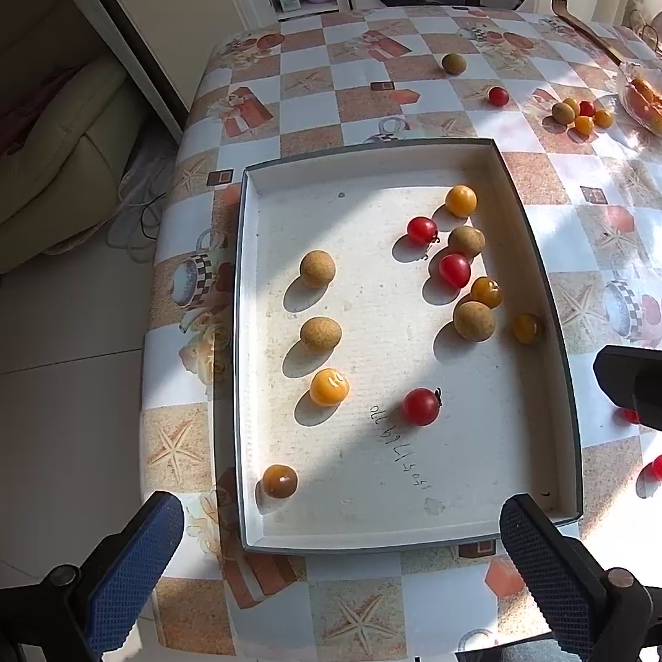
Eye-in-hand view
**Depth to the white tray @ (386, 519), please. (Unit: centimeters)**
23.6

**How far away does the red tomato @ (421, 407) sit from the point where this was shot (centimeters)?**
22.7

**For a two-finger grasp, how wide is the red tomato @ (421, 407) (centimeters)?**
2.4

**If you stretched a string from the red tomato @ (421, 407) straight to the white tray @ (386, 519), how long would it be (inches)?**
3.0

